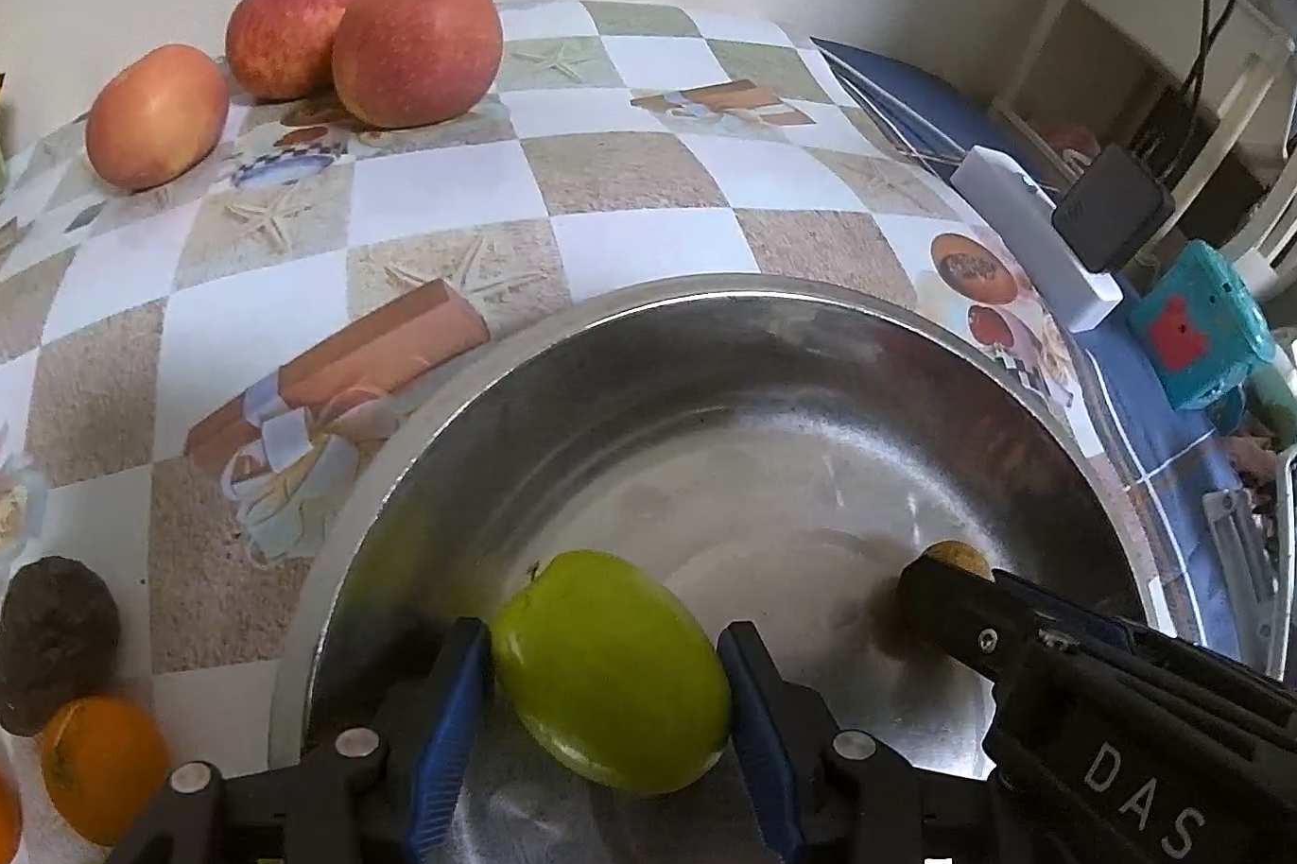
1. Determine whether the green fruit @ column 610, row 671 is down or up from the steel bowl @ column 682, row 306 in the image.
down
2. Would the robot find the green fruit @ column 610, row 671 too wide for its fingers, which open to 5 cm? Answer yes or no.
No.
